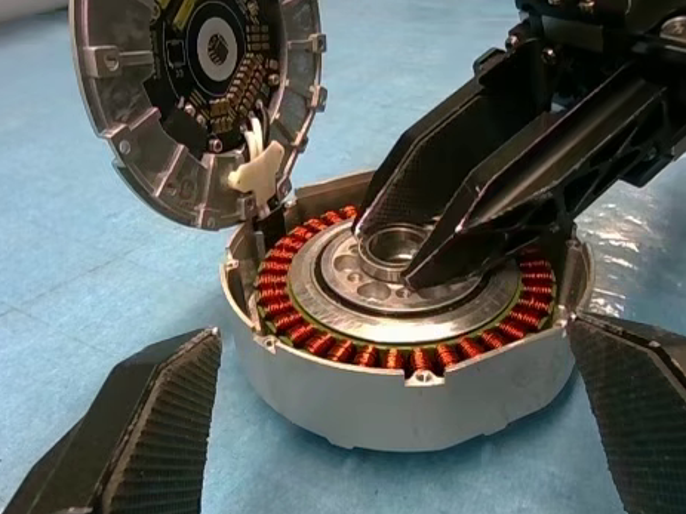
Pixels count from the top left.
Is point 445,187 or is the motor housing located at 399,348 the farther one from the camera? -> Point 445,187, it's more distant.
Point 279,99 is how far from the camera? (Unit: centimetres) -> Somewhere near 16.3 cm.
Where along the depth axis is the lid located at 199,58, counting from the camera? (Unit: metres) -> That's 0.137 m.
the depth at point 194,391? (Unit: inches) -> Point 194,391 sits about 3.5 in away.
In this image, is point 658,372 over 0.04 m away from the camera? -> Yes.
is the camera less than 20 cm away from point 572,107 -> Yes.
